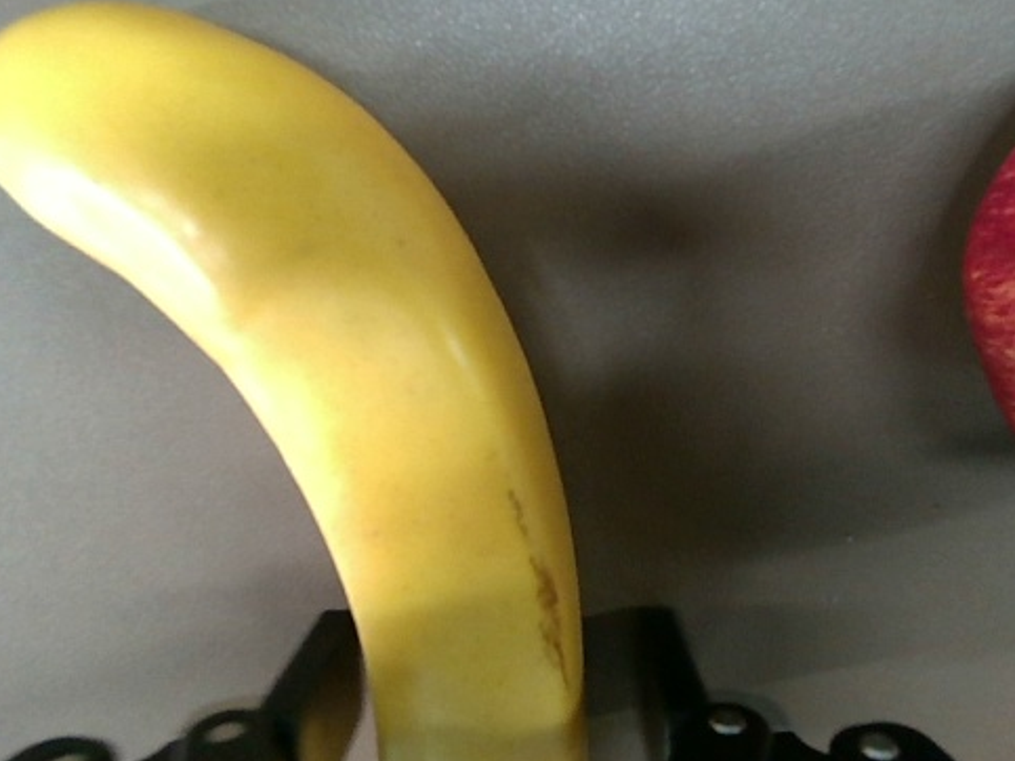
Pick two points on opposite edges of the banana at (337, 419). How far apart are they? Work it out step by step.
Actual size ≈ 13.2 cm
Edge pixels: (28, 18), (585, 739)
Apparent size = √((585 - 28)² + (739 - 18)²) = 911 px
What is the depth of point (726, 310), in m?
0.134
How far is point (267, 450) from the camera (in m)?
0.147
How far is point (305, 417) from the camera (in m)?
0.105
